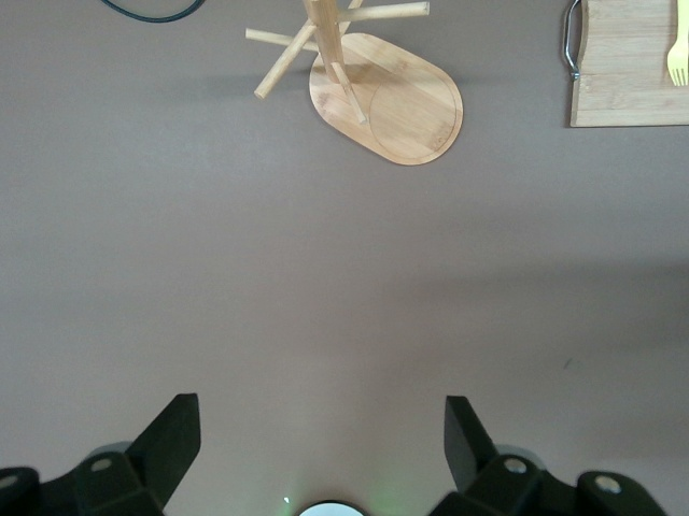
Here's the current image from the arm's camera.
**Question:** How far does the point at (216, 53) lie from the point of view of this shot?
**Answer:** about 22.6 in

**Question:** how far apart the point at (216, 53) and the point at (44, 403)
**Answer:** about 24.8 in

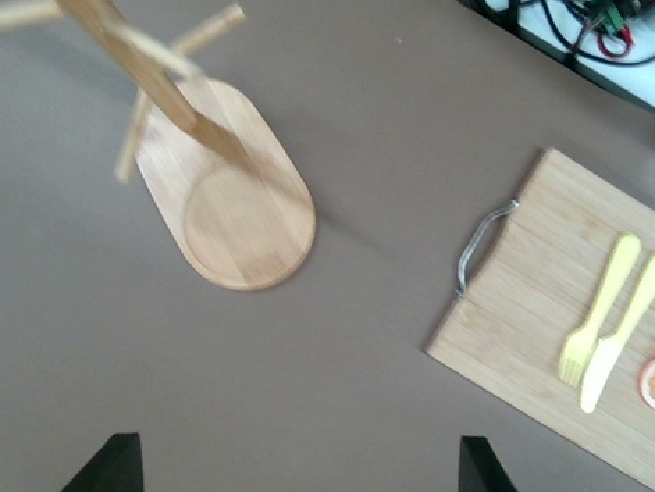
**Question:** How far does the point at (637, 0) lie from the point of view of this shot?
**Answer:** about 21.2 in

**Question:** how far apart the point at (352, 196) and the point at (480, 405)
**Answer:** about 9.7 in

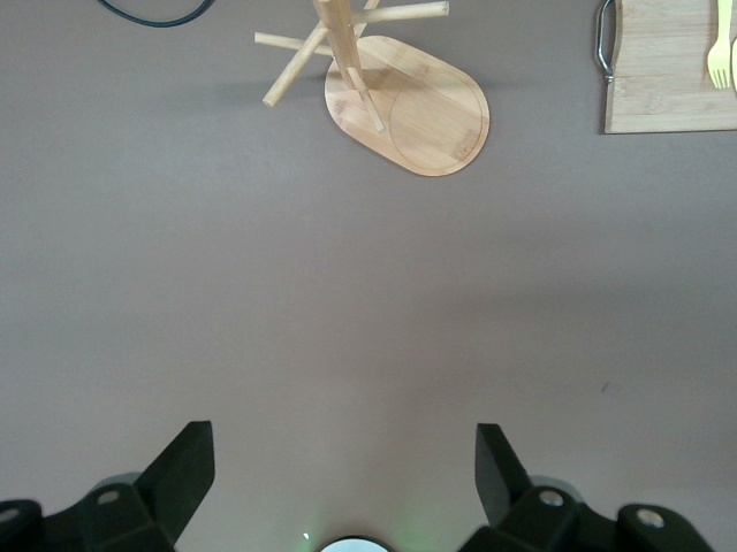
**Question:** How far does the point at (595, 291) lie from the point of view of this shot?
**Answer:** about 24.6 in

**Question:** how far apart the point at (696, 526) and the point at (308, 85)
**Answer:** about 34.7 in

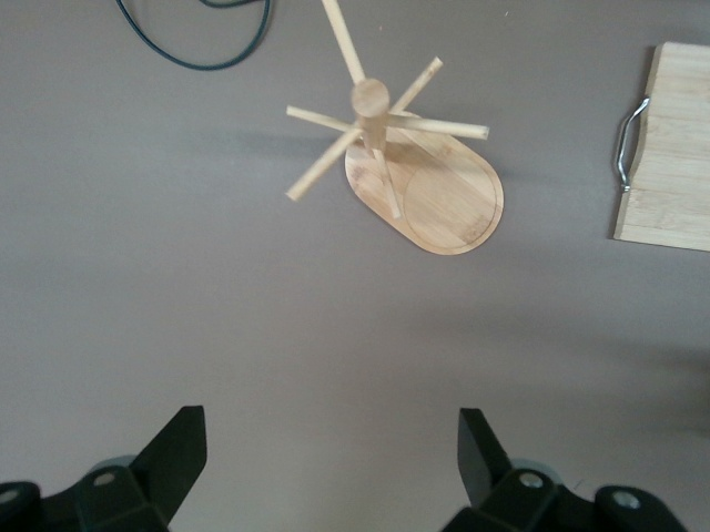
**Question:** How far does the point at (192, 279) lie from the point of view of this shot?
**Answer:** about 23.7 in

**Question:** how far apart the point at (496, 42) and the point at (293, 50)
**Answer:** about 10.1 in

